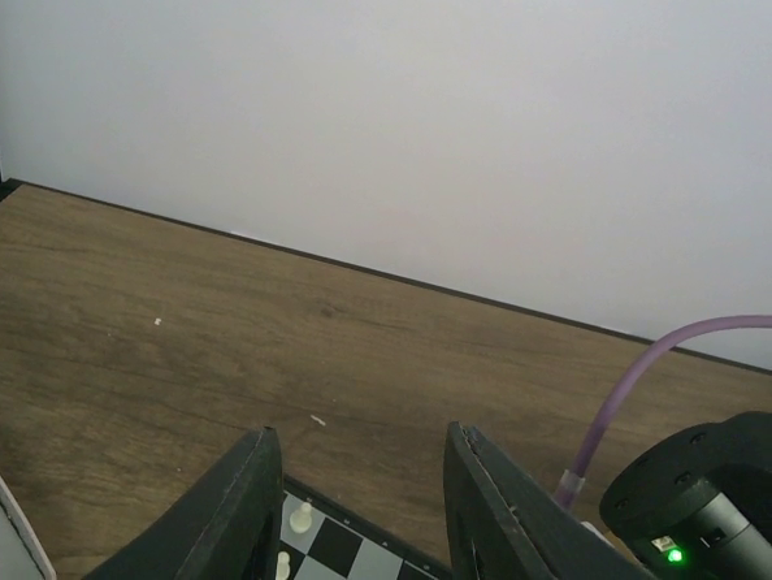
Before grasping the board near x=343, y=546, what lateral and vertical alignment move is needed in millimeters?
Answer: Move the gripper 13 millimeters to the left and 256 millimeters down.
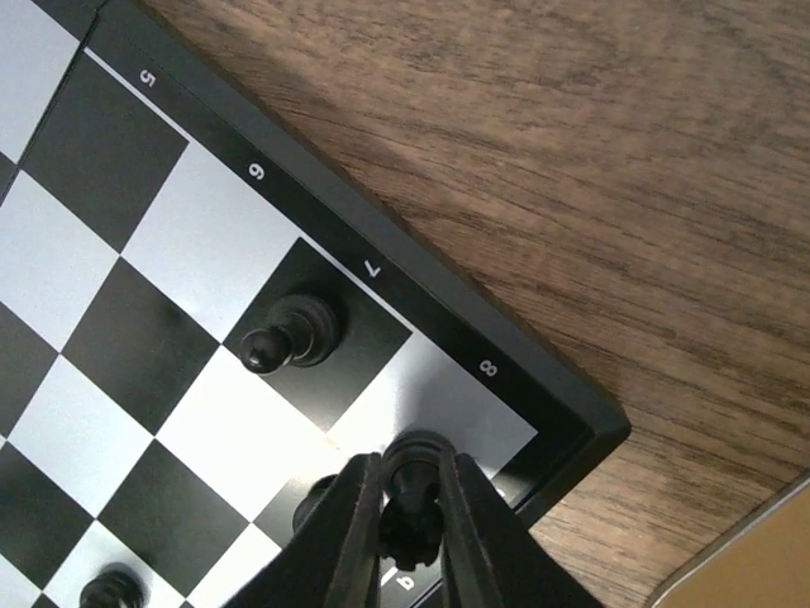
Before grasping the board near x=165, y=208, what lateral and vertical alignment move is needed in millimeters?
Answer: Move the gripper 55 millimeters to the left and 45 millimeters up.
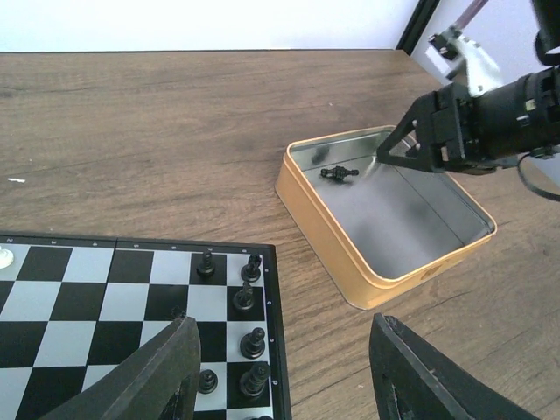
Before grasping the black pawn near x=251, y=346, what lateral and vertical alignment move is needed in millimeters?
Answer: Move the gripper 25 millimeters to the left and 130 millimeters down.
